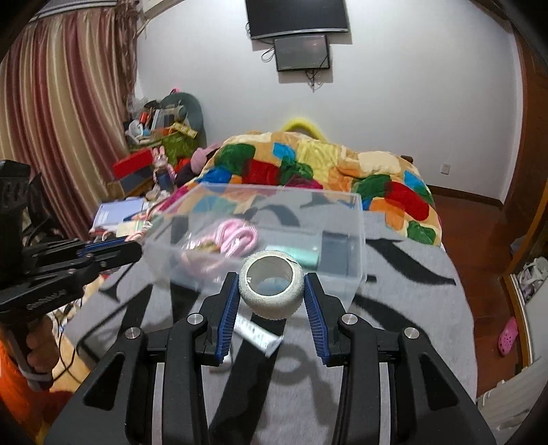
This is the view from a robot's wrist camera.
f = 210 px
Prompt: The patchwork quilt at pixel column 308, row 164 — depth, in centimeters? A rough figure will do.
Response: 80 cm

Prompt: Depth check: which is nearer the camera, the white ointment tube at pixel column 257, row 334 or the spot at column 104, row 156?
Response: the white ointment tube at pixel column 257, row 334

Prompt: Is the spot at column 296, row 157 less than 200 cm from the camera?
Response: yes

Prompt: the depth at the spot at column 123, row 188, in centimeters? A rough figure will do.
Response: 101 cm

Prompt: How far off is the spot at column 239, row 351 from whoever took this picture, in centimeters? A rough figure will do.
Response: 18 cm

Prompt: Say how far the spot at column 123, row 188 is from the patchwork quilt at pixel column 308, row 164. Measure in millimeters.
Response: 1024 mm

